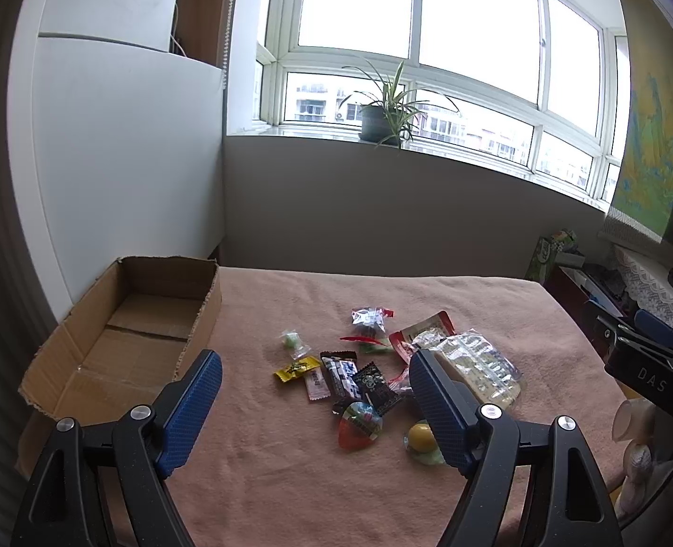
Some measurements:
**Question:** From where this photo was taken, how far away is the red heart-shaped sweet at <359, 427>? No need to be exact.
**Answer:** Roughly 24cm.

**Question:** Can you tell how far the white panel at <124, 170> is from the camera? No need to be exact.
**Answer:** Approximately 33cm.

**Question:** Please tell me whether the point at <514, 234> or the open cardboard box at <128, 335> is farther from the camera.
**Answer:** I think the point at <514, 234>.

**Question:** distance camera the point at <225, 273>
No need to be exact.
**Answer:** The depth is 45cm.

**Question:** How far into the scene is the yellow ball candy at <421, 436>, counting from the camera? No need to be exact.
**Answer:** Looks like 23cm.

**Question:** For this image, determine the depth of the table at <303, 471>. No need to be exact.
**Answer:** Close to 21cm.

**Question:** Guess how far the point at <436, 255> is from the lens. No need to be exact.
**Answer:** Roughly 93cm from the viewpoint.

